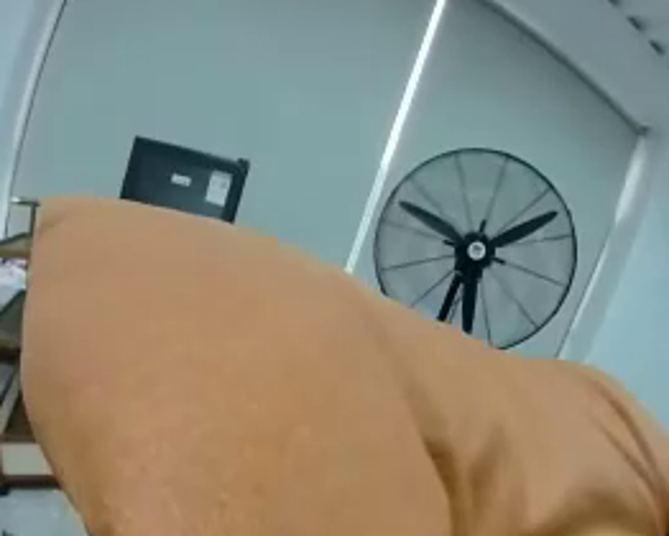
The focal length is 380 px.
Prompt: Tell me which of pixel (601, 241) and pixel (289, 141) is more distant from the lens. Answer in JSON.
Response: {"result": "pixel (601, 241)"}

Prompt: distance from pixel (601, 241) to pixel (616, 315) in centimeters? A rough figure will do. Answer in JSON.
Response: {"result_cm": 53}

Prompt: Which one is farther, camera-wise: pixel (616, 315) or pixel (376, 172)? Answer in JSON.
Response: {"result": "pixel (616, 315)"}

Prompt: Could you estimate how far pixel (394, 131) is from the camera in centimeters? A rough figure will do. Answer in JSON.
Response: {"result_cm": 207}

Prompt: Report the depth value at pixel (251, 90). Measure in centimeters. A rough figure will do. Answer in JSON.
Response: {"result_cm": 186}

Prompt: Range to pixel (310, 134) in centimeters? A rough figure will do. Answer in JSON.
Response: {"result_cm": 196}

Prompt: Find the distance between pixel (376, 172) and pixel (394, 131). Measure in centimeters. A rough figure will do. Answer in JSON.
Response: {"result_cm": 23}

